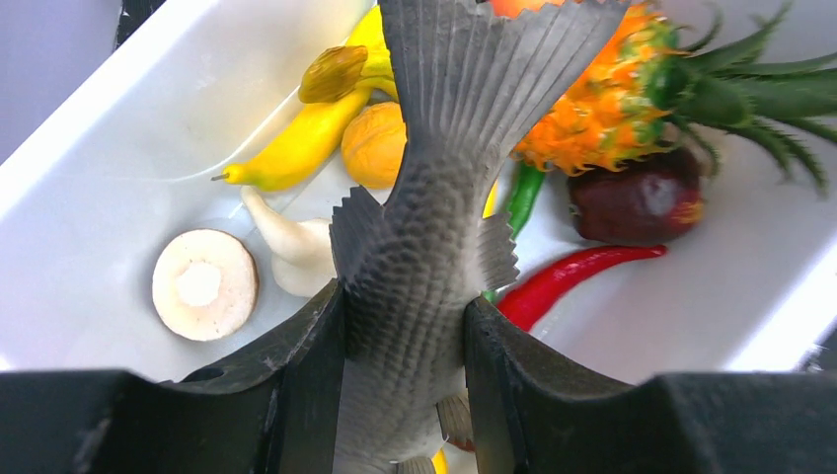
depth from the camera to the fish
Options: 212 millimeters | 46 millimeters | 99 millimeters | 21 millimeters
99 millimeters
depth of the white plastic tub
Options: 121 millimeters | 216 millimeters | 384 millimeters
216 millimeters
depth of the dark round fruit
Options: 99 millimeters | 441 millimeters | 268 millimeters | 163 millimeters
268 millimeters
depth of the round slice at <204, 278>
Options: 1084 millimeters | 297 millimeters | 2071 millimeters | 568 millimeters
297 millimeters
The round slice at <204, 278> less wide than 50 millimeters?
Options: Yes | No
No
